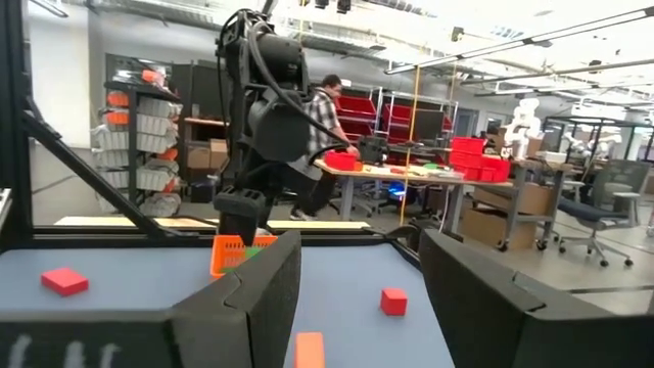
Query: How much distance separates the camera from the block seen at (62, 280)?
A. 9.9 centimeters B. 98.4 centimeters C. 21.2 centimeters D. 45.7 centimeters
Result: D
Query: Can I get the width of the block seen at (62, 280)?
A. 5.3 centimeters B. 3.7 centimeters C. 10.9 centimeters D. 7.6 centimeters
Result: B
